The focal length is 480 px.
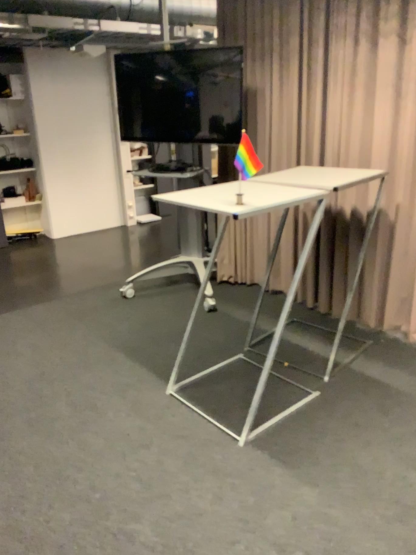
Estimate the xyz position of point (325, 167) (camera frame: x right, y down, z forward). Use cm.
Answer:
(77, -72, 318)

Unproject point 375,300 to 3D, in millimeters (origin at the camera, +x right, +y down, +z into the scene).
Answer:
(1095, 148, 3167)

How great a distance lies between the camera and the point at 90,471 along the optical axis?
2.11m

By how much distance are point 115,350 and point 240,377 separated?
2.90 feet

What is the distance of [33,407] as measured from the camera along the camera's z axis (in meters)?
2.58

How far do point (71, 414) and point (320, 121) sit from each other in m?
2.38

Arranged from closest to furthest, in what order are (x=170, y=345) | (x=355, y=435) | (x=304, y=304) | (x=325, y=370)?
(x=355, y=435) → (x=325, y=370) → (x=170, y=345) → (x=304, y=304)

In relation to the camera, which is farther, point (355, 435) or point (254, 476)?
point (355, 435)

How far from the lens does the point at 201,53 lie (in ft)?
11.4

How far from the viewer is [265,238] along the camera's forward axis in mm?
3952

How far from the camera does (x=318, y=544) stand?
1.72 m

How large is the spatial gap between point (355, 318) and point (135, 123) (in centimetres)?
223

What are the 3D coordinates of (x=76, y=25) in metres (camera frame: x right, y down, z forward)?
(-1.13, -2.15, 4.12)

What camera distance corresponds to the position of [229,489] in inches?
78.3

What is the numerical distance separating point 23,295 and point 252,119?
7.83ft

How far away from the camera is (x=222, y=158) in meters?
3.99

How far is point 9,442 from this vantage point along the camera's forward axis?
91.4 inches

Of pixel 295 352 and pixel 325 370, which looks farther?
pixel 295 352

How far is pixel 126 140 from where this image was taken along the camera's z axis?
3805 mm

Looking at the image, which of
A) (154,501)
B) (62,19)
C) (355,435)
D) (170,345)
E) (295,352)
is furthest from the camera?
(62,19)

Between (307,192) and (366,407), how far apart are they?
1.13 metres

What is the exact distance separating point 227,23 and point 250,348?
96.2 inches

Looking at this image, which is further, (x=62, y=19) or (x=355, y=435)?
(x=62, y=19)
